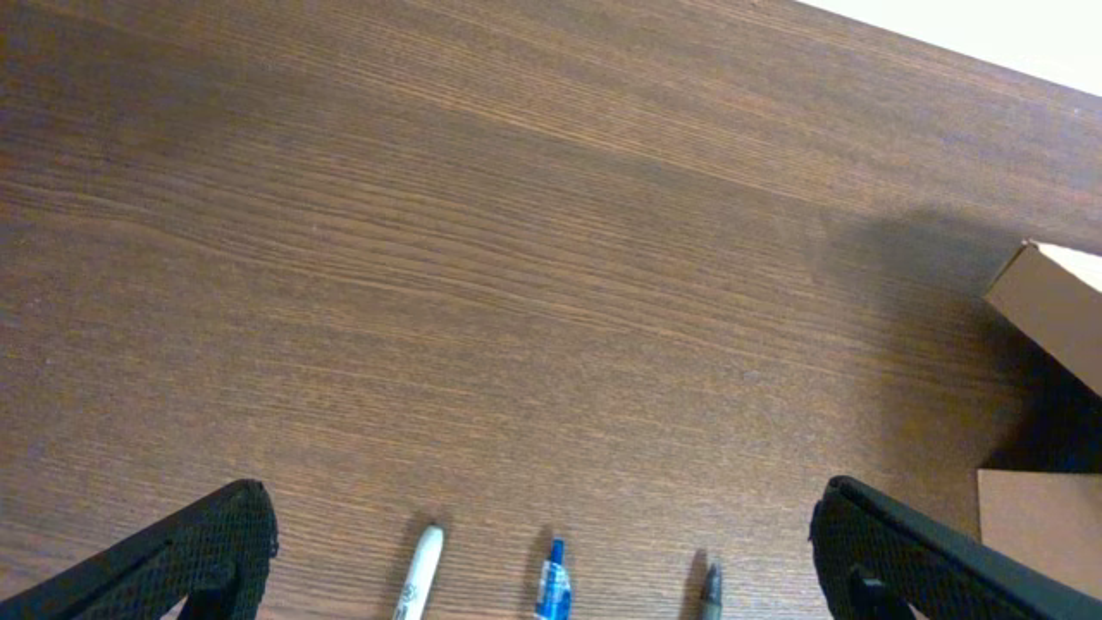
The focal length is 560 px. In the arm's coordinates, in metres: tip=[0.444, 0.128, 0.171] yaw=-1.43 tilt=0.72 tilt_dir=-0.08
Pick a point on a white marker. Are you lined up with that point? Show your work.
White marker: at (431, 545)
Going straight down, the gripper lands at: (476, 470)
Gap right in the image: about -0.019 m
Gap up in the image: about -0.033 m
Image right, in the arm's axes = (cos(yaw), sin(yaw)) = (cos(-1.43), sin(-1.43)) = (0.140, -0.990)
Image up, in the arm's axes = (-sin(yaw), cos(yaw)) = (0.990, 0.140)
Move = gap right * image right + gap up * image up = -0.019 * (0.140, -0.990) + (-0.033) * (0.990, 0.140) = (-0.035, 0.014) m
New position = tip + move = (0.444, 0.128) + (-0.035, 0.014) = (0.409, 0.142) m
Distance to move = sqrt((-0.035)^2 + 0.014^2) = 0.038 m
Lined up (within 0.02 m)? 0.038 >= 0.02, so no
